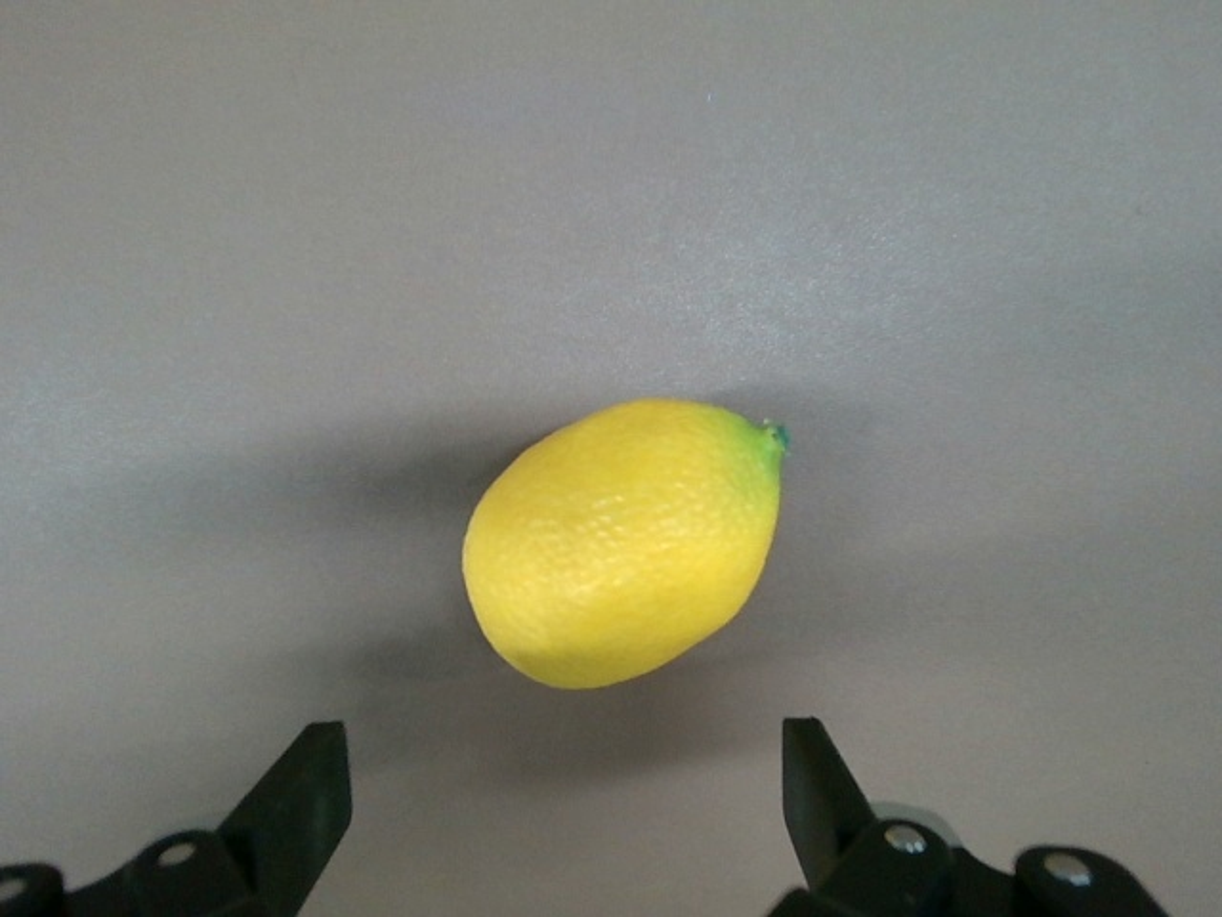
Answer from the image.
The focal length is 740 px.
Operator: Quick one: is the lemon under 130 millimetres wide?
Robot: yes
